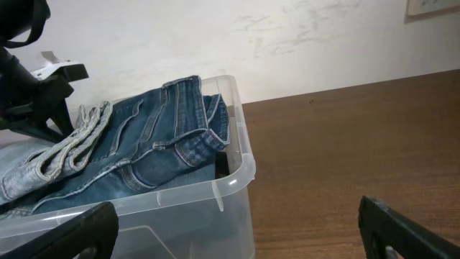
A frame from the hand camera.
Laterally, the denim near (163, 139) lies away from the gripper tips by 73 mm to the left.
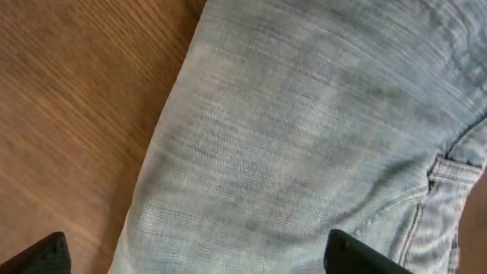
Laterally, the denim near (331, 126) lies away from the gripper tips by 53 mm to the right.
